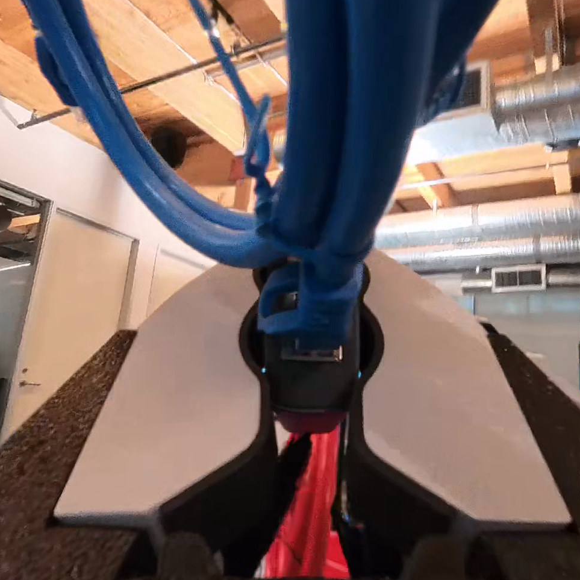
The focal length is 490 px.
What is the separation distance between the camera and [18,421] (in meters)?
3.999

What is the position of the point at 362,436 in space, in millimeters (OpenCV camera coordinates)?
(11, 22, 74)

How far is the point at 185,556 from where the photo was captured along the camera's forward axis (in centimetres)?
5.9

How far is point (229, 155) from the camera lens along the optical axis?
457.7 cm

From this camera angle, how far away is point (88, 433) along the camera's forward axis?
75 millimetres

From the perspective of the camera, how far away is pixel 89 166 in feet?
14.799

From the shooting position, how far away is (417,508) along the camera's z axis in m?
0.066

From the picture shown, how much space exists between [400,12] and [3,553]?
2.94 inches

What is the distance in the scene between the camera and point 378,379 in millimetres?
83

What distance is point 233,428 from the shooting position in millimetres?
75

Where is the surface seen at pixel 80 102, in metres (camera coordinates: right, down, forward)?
(-0.041, -0.037, 0.096)

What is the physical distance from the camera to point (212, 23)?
3.187 meters

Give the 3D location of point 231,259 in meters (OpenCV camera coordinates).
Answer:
(-0.010, -0.005, 0.084)
